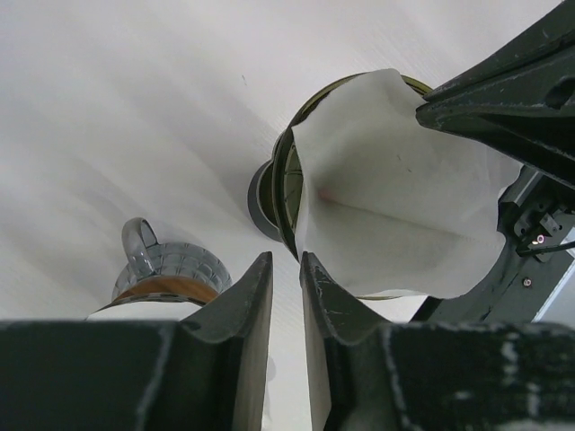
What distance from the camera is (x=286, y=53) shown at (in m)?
0.359

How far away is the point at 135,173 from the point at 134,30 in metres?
0.134

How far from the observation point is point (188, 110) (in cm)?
34.0

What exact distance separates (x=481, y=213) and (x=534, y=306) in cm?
35.7

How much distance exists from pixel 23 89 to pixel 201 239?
20.5 cm

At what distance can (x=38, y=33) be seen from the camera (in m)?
0.309

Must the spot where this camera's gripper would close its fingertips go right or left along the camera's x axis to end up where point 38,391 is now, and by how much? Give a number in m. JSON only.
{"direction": "left", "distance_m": 0.020}

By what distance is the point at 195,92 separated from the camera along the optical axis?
13.40 inches

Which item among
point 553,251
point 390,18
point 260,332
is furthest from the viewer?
point 553,251

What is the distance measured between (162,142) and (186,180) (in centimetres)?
4.3

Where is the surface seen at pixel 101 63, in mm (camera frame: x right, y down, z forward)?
(-175, -143, 321)

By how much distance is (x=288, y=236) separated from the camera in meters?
0.155

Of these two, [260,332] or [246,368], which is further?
[260,332]

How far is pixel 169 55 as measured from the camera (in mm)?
334

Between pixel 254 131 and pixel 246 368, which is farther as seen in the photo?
pixel 254 131

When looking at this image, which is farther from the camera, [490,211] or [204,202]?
[204,202]

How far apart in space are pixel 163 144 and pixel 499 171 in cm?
28.3

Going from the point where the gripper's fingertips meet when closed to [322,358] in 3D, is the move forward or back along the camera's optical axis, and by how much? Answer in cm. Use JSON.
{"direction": "back", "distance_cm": 8.9}

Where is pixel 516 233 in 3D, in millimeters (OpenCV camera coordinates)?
(271, 19, 418)

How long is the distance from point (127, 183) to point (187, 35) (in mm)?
154

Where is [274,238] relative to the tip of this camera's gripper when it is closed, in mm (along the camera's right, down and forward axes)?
(-15, 3, 209)

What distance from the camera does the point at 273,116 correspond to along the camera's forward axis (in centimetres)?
35.8

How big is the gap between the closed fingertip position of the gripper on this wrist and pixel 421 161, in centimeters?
8.6

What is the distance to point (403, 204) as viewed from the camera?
0.585 feet

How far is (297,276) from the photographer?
0.369 meters

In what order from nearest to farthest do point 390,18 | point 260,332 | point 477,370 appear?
point 477,370
point 260,332
point 390,18

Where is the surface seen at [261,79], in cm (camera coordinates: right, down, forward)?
(-2.9, -14.1, 35.4)
